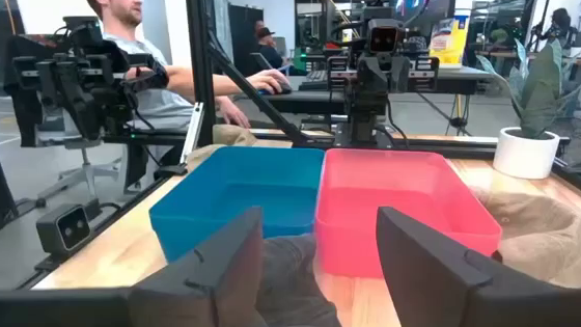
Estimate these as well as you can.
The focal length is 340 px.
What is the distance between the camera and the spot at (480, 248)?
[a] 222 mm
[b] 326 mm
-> [b] 326 mm
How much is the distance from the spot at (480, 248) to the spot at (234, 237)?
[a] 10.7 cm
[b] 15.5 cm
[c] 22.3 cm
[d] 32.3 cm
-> [d] 32.3 cm
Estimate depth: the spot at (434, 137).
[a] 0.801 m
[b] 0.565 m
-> [a] 0.801 m
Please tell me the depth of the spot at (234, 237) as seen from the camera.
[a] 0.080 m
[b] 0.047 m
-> [a] 0.080 m
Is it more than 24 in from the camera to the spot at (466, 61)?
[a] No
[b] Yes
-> [b] Yes
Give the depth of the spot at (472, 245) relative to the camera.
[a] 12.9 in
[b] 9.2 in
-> [a] 12.9 in
